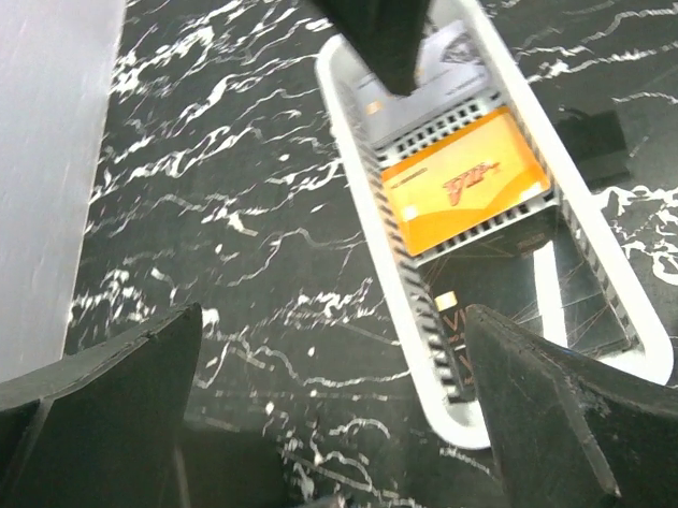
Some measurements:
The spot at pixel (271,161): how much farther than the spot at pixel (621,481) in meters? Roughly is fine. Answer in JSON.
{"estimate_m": 0.31}
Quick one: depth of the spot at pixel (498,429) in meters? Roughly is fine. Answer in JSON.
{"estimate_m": 0.12}
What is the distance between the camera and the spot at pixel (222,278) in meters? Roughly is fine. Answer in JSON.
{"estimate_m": 0.37}
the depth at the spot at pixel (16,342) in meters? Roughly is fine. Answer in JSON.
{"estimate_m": 0.41}
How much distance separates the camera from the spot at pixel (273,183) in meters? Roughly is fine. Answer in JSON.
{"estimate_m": 0.37}
